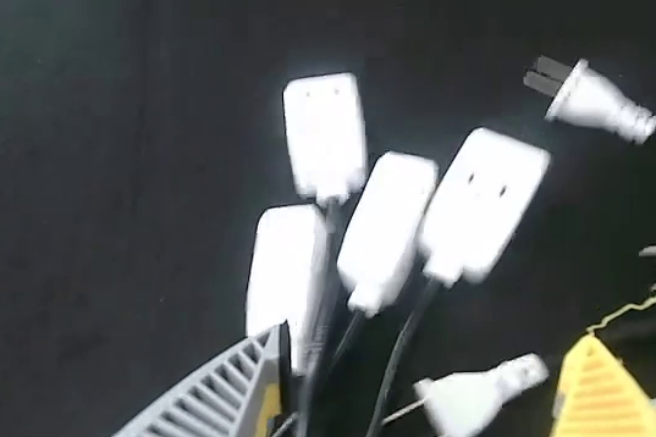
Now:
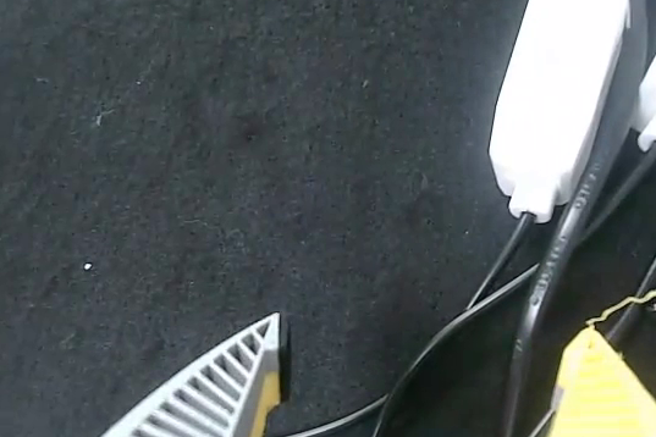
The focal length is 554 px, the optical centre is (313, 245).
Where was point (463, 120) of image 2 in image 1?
[239, 308]
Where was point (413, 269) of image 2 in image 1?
hidden
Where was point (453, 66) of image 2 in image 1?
[226, 270]
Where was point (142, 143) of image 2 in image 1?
out of view
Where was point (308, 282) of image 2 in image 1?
out of view
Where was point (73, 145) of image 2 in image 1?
out of view
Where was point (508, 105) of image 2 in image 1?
[250, 301]
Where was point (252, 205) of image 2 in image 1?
[83, 410]
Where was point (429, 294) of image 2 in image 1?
out of view
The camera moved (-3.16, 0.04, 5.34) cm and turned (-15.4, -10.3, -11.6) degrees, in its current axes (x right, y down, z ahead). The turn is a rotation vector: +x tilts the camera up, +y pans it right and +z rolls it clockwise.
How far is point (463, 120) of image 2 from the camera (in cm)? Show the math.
In image 1: (239, 308)
Lens distortion: small
Corrected for the turn = (239, 308) rotated by (15.4, 10.3, 11.6) degrees = (343, 153)
Disparity in x = 343 - 463 = -120 px
Pixels from centre = 343 - 313 = 30 px
Depth = (focal length * move right - pixels from centre * move ahead) / disparity = (554 * (-3.16) - 30 * 5.34) / (-120) = (-1750.64 - 160.2) / (-120) = -1910.84 / (-120) = 15.9 cm
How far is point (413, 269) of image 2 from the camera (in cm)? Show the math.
In image 1: hidden, so can't triangulate
Depth ~ 15.3 cm
